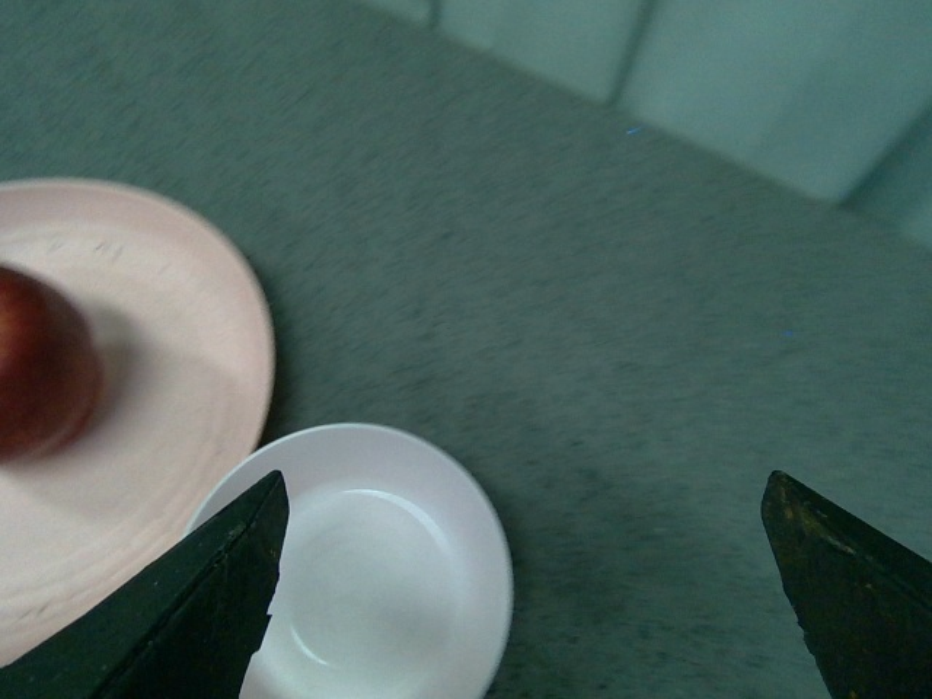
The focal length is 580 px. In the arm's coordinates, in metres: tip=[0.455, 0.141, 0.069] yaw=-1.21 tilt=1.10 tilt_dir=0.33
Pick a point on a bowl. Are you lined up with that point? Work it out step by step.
Bowl: pixel (389, 607)
Spot straight below the gripper: (457, 621)
Offset right in the picture ≈ -0.028 m
Offset up in the picture ≈ 0.006 m
Picture right, in the arm's axes = (cos(yaw), sin(yaw)) = (cos(-1.21), sin(-1.21)) = (0.353, -0.936)
Picture up, in the arm's axes = (-sin(yaw), cos(yaw)) = (0.936, 0.353)
Move = offset right · picture right + offset up · picture up = -0.028 · (0.353, -0.936) + 0.006 · (0.936, 0.353) = (-0.004, 0.028) m
Target = tip + move = (0.455, 0.141) + (-0.004, 0.028) = (0.451, 0.169) m
Length of the move = √((-0.004)² + 0.028²) = 0.028 m
Lined up (within 0.02 m)? 0.028 ≥ 0.02, so no
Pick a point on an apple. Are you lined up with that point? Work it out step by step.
Apple: pixel (50, 363)
Spot straight below the gripper: (457, 621)
Offset right in the picture ≈ -0.165 m
Offset up in the picture ≈ 0.081 m
Picture right, in the arm's axes = (cos(yaw), sin(yaw)) = (cos(-1.21), sin(-1.21)) = (0.353, -0.936)
Picture up, in the arm's axes = (-sin(yaw), cos(yaw)) = (0.936, 0.353)
Move = offset right · picture right + offset up · picture up = -0.165 · (0.353, -0.936) + 0.081 · (0.936, 0.353) = (0.018, 0.183) m
Target = tip + move = (0.455, 0.141) + (0.018, 0.183) = (0.473, 0.324) m
Length of the move = √(0.018² + 0.183²) = 0.184 m
Lined up (within 0.02 m)? 0.184 ≥ 0.02, so no
